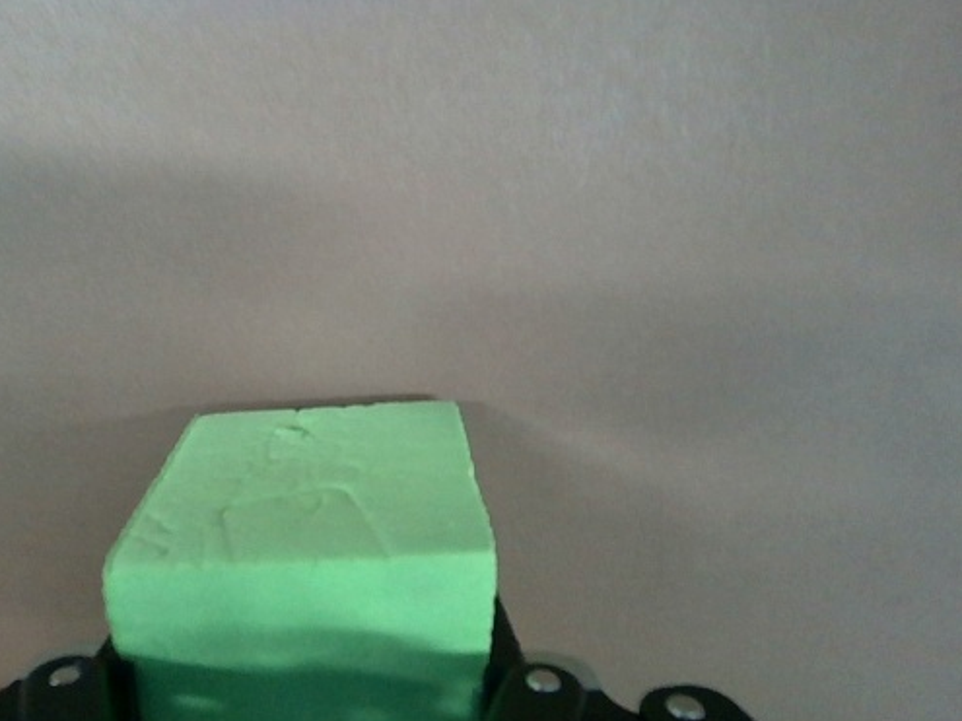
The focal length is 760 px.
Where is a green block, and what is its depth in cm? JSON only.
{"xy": [298, 576], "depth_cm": 11.2}
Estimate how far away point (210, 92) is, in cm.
15.8
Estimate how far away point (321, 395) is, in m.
0.174
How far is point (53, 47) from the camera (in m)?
0.156
